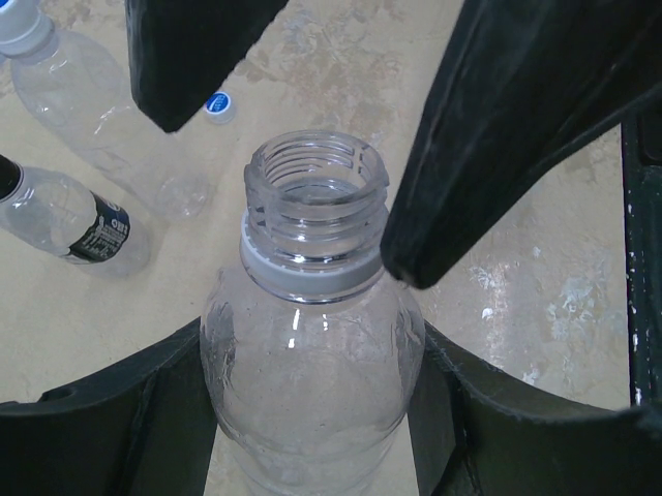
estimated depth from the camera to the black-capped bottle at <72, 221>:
11.3in.
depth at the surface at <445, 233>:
2.0in.
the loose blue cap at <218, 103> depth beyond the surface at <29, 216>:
5.8in.
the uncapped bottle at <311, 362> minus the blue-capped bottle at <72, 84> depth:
-6.1in.
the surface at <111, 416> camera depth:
2.6in.
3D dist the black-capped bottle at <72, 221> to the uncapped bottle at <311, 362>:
11.0in.
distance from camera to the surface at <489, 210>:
2.0in.
